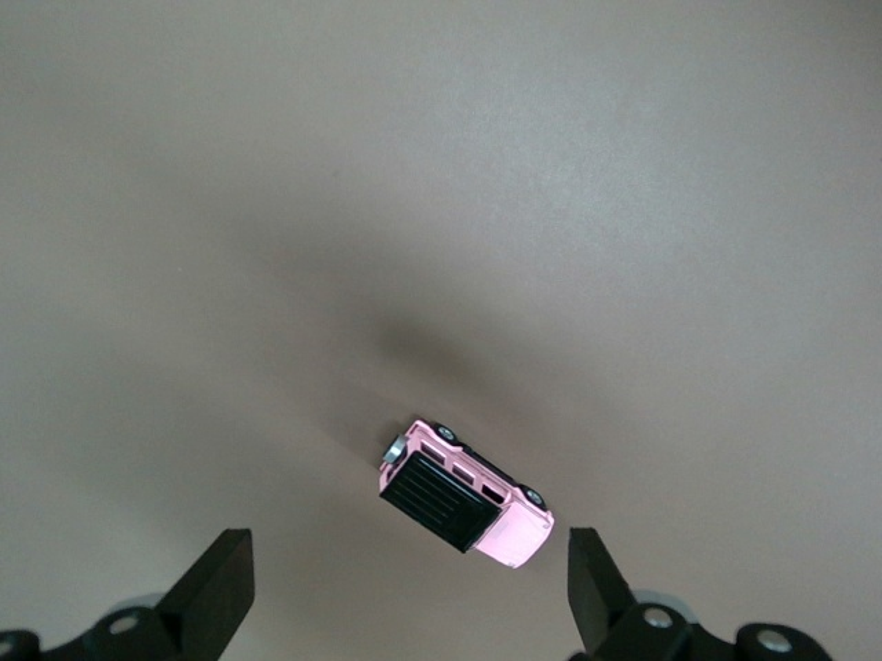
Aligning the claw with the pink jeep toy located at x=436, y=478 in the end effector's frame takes 0.004m to the right and 0.043m down.
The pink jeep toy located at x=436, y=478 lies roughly 0.177m from the fingertips.
